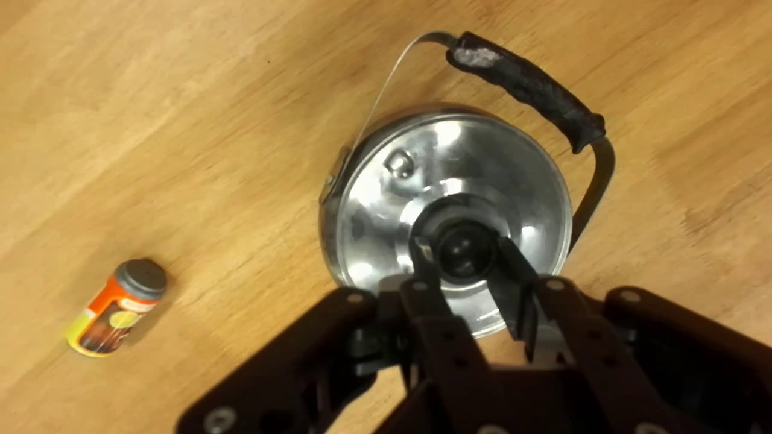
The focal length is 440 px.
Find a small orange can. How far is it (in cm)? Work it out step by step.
Pixel: (129, 296)
Edge pixels: (99, 293), (136, 323)
Size in pixels = sqrt((136 - 99)**2 + (323 - 293)**2) = 48 px
True size ~ 2.4 cm
Depth = focal length * true size / size in pixels = 440 * 2.4 / 48 = 22.0 cm
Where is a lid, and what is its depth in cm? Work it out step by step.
Pixel: (454, 167)
Edge pixels: (337, 208), (565, 186)
Size in pixels = sqrt((565 - 337)**2 + (208 - 186)**2) = 229 px
True size ~ 9.2 cm
Depth = focal length * true size / size in pixels = 440 * 9.2 / 229 = 17.7 cm
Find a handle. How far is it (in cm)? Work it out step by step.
Pixel: (484, 59)
Edge pixels: (458, 39), (597, 140)
Size in pixels = sqrt((597 - 458)**2 + (140 - 39)**2) = 172 px
True size ~ 7.6 cm
Depth = focal length * true size / size in pixels = 440 * 7.6 / 172 = 19.4 cm
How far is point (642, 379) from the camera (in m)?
0.08
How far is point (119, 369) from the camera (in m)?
0.28
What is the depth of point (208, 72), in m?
0.24
